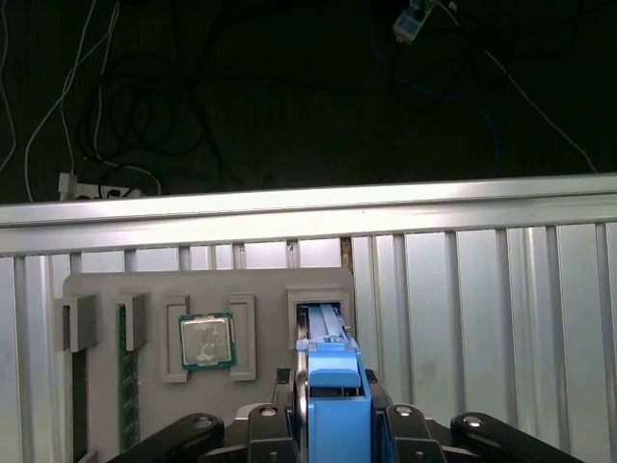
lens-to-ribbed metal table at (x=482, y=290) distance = 29cm
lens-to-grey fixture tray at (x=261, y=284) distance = 27cm
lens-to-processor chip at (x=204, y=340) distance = 26cm
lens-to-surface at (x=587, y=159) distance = 116cm
